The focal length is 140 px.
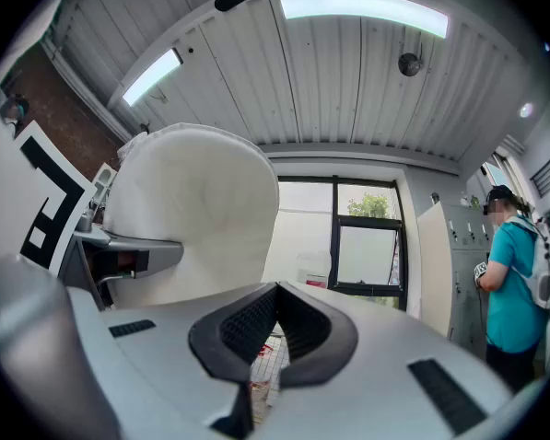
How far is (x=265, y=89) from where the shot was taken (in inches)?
47.18

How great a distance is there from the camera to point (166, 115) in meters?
1.588

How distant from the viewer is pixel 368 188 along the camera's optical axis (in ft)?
5.855

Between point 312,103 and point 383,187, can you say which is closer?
point 312,103

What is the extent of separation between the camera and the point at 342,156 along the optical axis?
1.641m

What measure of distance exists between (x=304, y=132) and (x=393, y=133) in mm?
1191

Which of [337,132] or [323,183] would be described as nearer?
[337,132]

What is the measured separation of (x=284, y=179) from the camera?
216.6cm

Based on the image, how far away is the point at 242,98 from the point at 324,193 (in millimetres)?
1674

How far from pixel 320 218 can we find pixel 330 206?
22.8 cm

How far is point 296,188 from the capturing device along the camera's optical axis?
207.7cm

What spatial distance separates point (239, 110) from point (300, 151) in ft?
3.276

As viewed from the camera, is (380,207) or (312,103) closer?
(312,103)

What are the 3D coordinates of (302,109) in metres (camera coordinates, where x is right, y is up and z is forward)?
(0.326, 1.312, 1.352)

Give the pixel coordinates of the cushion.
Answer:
(195, 213)

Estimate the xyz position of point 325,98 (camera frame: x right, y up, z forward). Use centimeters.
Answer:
(55.4, 133.1, 115.7)

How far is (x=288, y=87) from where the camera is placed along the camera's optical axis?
1.142m

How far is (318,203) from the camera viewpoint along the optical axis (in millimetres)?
1875
